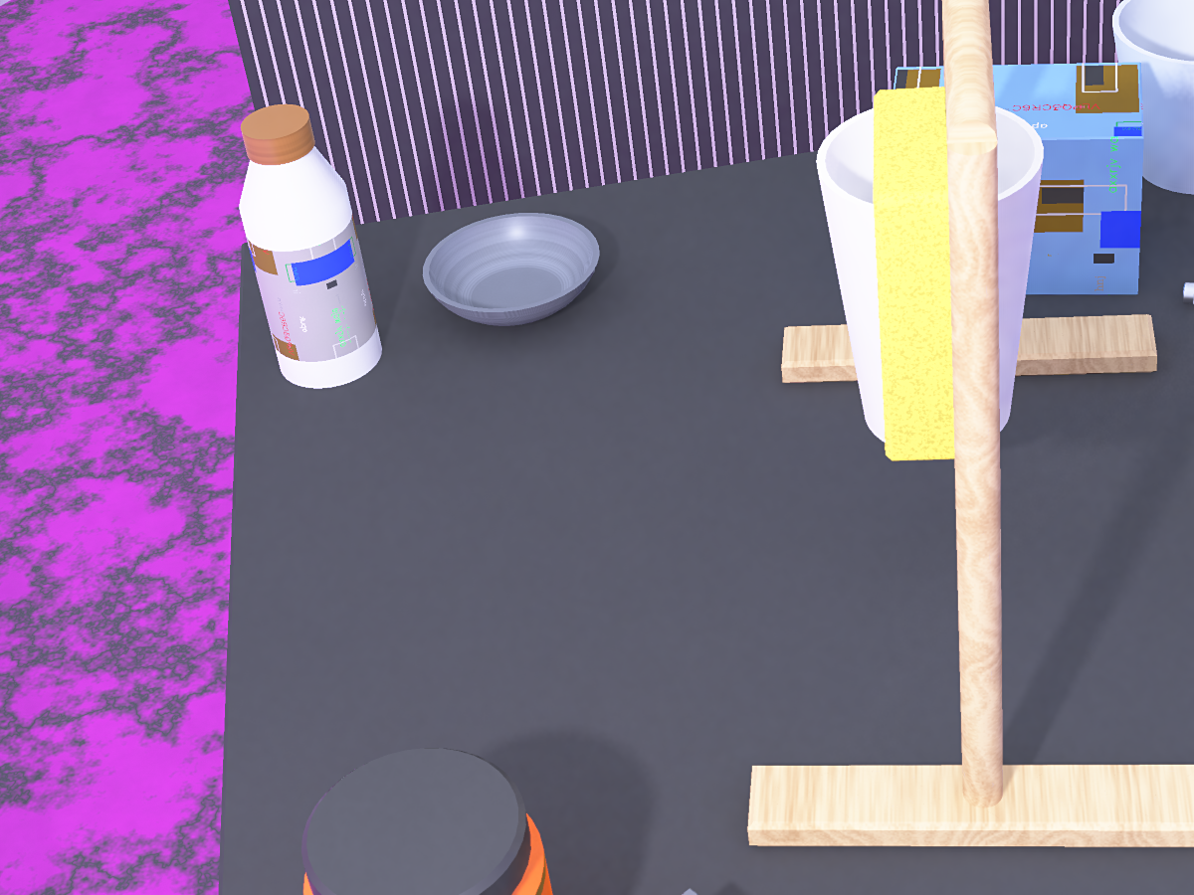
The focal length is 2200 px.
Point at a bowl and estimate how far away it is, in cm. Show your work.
Position in the image: (511, 268)
Opposite edges: (423, 269), (594, 269)
Apparent size = 594 - 423 = 171 px
Actual size: about 8.1 cm
Distance = focal length * actual size / apparent size = 2200 * 8.1 / 171 = 104.2 cm
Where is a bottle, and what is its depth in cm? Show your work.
Position in the image: (305, 253)
Opposite edges: (270, 105), (337, 385)
Apparent size = sqrt((337 - 270)^2 + (385 - 105)^2) = 288 px
Actual size: about 13.2 cm
Distance = focal length * actual size / apparent size = 2200 * 13.2 / 288 = 100.8 cm
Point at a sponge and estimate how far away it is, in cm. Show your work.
Position in the image: (913, 271)
Opposite edges: (907, 88), (917, 459)
Apparent size = sqrt((917 - 907)^2 + (459 - 88)^2) = 371 px
Actual size: about 11.6 cm
Distance = focal length * actual size / apparent size = 2200 * 11.6 / 371 = 68.8 cm
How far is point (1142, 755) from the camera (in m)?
0.774
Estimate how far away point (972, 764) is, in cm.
73.7
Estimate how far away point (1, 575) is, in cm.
231.4
